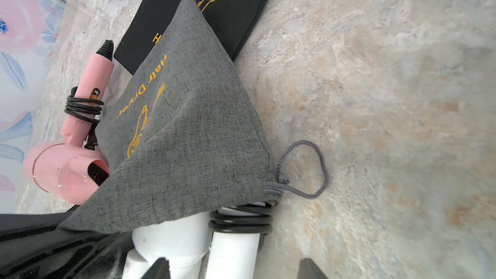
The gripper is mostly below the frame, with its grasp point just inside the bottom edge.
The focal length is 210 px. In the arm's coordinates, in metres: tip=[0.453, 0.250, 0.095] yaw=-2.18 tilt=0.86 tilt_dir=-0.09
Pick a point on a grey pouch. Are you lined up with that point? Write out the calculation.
Grey pouch: pixel (180, 135)
Going straight down, the gripper lands at: (290, 244)
Offset right in the picture ~ -0.056 m
Offset up in the picture ~ 0.071 m
Picture right, in the arm's axes = (cos(yaw), sin(yaw)) = (cos(-2.18), sin(-2.18)) = (-0.572, -0.820)
Picture up, in the arm's axes = (-sin(yaw), cos(yaw)) = (0.820, -0.572)
Move = offset right * picture right + offset up * picture up = -0.056 * (-0.572, -0.820) + 0.071 * (0.820, -0.572) = (0.090, 0.005) m
New position = tip + move = (0.453, 0.250) + (0.090, 0.005) = (0.543, 0.255) m
Length of the move = sqrt(0.090**2 + 0.005**2) = 0.090 m
Lined up (within 0.02 m)? 0.090 >= 0.02, so no
